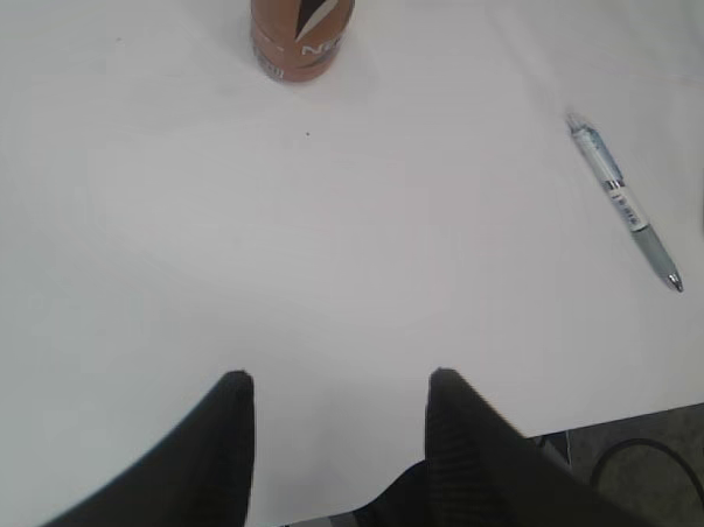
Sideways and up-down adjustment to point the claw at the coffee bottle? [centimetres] left by 2.1; up by 7.5
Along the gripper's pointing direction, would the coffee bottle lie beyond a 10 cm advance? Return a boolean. True
